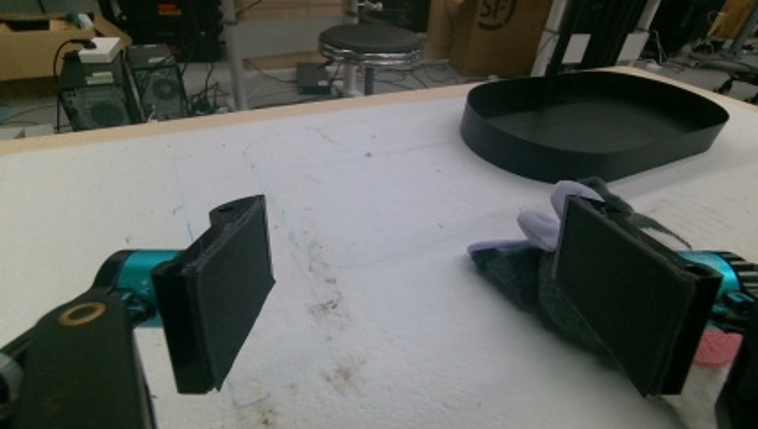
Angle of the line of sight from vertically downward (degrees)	53
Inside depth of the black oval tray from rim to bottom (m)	0.029
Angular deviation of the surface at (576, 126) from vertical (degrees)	89
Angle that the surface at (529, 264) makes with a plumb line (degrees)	38
